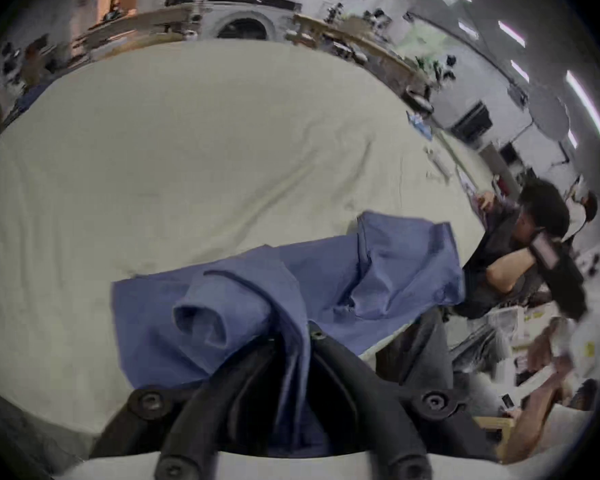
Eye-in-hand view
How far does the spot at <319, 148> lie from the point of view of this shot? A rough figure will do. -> 29 centimetres
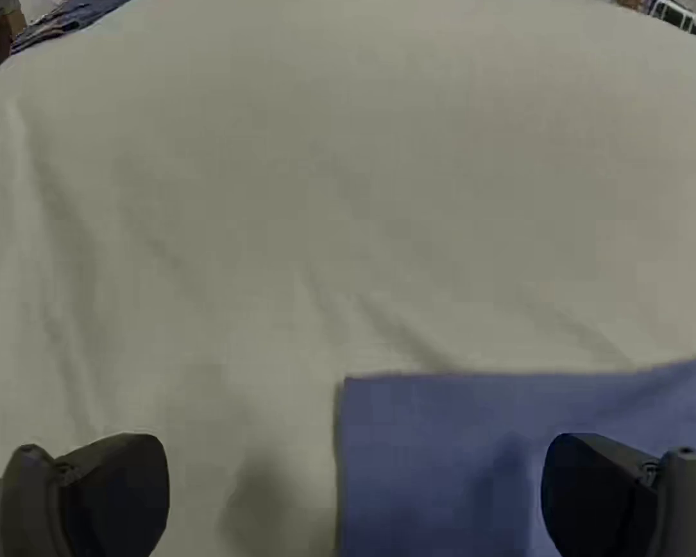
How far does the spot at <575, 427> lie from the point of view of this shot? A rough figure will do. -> 11 centimetres
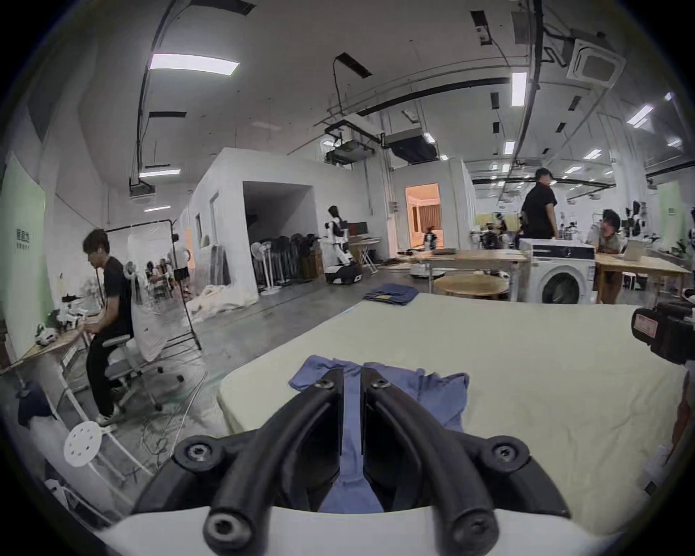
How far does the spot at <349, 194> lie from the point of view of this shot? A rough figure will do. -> 584 centimetres
